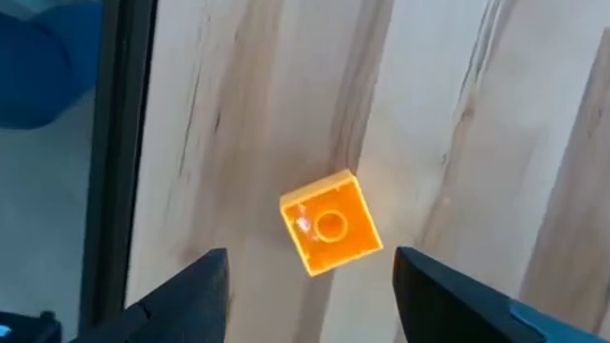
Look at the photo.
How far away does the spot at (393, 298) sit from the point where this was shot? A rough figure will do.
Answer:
20cm
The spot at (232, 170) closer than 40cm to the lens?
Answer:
yep
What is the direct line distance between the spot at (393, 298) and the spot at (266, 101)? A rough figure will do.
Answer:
11cm
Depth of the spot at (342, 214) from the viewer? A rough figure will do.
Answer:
17cm
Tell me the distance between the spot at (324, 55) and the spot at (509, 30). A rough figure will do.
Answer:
8cm
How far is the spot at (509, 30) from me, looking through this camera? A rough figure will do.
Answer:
18cm
